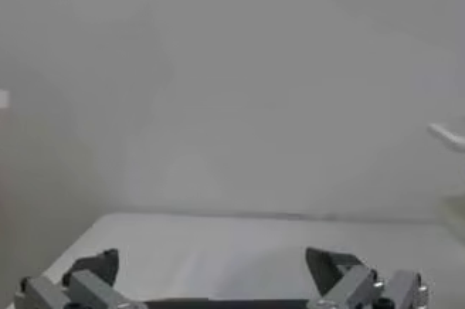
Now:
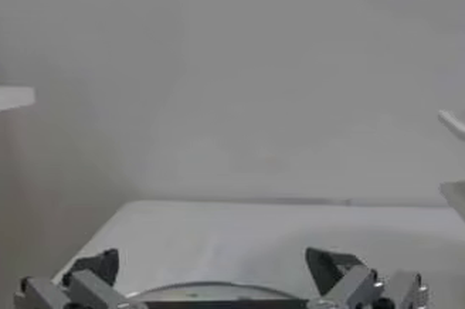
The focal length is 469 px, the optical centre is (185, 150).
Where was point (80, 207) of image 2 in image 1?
[56, 218]
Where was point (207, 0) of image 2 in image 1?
[192, 8]
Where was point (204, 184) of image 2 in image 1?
[185, 196]
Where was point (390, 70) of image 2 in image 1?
[375, 83]
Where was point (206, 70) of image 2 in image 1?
[189, 79]
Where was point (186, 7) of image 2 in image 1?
[170, 15]
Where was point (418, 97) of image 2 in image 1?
[403, 111]
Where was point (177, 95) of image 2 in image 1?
[159, 104]
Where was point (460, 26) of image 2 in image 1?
[444, 41]
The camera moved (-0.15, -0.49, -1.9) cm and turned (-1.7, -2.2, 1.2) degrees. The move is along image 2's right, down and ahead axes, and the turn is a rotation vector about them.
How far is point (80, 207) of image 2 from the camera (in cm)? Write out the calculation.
In image 1: (56, 218)
Lens distortion: small
Corrected for the turn = (56, 218) rotated by (1.7, 2.2, -1.2) degrees = (77, 206)
Shift in x = 77 - 80 = -3 px, too small to triangulate
Depth ≈ 83.4 cm
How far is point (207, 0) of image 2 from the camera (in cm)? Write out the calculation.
In image 1: (192, 8)
Lens distortion: small
Corrected for the turn = (192, 8) rotated by (1.7, 2.2, -1.2) degrees = (207, -8)
Shift in y = -8 - 0 = -8 px, too small to triangulate
Depth ≈ 70.1 cm
